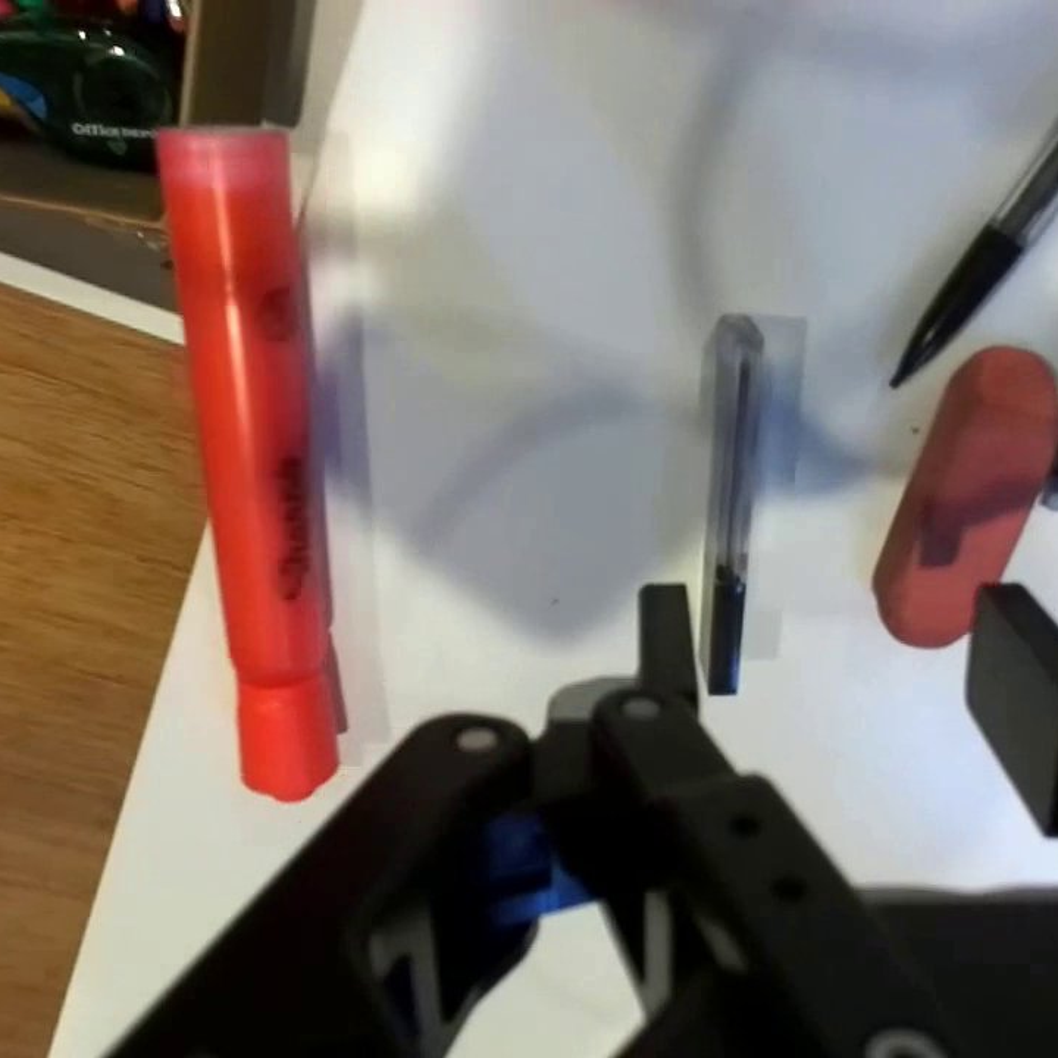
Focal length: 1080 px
1. Please tell me how long the red eraser at column 979, row 475 is. Give it in cm. No need to be exact. Use a full sentence.
In real life, the red eraser at column 979, row 475 is about 6 cm long.
2. Can I get the width of the red eraser at column 979, row 475? Give it in cm. No need to be exact. Use a full sentence.
The red eraser at column 979, row 475 is approximately 2 cm in width.
3. Depth to the red eraser at column 979, row 475, please. Give it in cm. No need to be exact. Use a full sentence.
Relative to the camera, the red eraser at column 979, row 475 sits at a depth of 20 cm.
